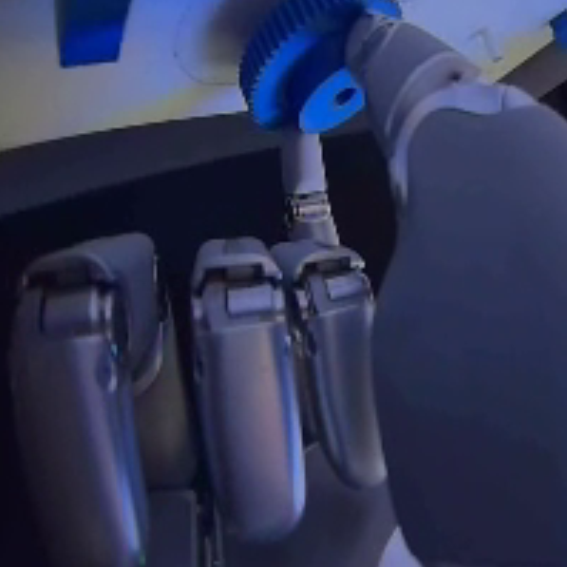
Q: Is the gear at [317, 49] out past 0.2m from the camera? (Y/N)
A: N
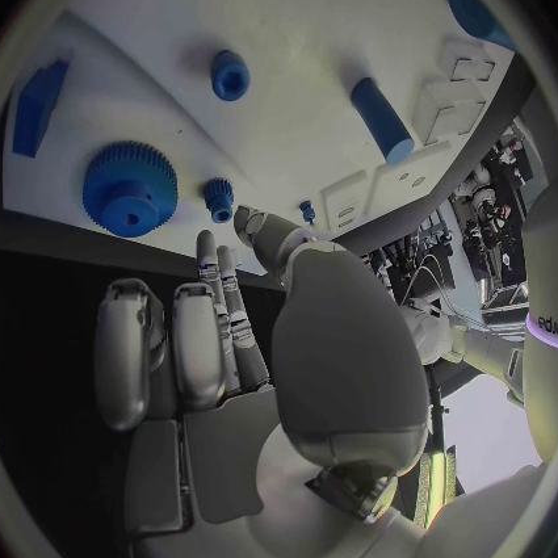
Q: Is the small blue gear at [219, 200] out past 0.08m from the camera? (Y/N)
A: Y
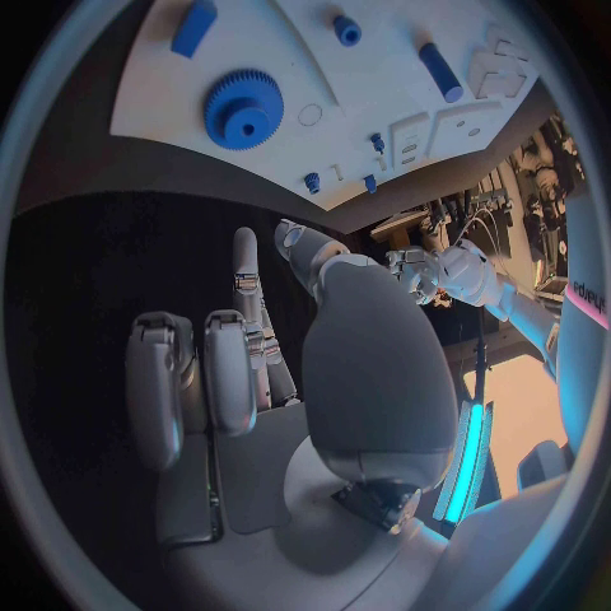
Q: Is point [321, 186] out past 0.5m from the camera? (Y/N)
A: N
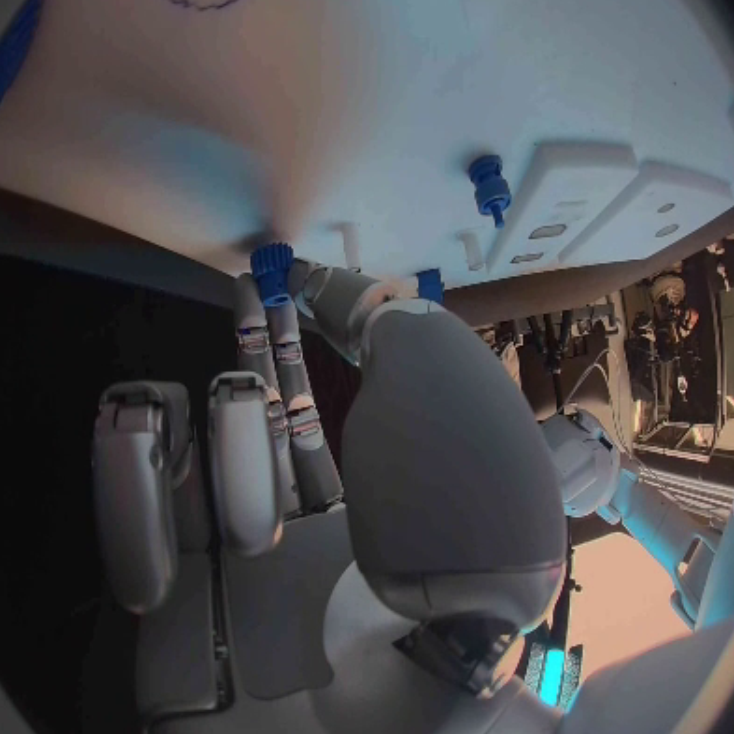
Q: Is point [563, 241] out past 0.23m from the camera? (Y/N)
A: N
